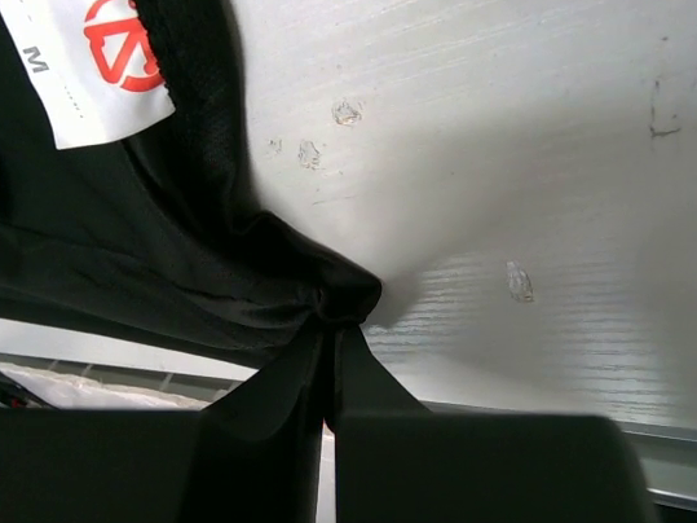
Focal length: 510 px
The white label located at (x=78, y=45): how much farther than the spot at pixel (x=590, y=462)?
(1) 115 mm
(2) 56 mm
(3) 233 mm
(2) 56 mm
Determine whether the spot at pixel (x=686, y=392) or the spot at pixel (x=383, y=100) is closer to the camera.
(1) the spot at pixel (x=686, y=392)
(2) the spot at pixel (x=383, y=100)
(2) the spot at pixel (x=383, y=100)
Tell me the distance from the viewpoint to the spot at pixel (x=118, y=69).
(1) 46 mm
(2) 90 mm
(2) 90 mm
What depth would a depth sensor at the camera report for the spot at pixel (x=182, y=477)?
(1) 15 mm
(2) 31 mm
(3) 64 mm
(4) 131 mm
(2) 31 mm
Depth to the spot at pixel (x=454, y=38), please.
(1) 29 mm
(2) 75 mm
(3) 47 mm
(2) 75 mm
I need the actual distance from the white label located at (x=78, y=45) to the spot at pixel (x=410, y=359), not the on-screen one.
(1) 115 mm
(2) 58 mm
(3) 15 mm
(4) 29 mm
(1) 115 mm
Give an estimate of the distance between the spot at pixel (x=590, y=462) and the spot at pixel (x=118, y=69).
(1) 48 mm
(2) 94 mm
(2) 94 mm
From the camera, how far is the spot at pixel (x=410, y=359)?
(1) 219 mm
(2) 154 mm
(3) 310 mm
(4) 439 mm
(2) 154 mm
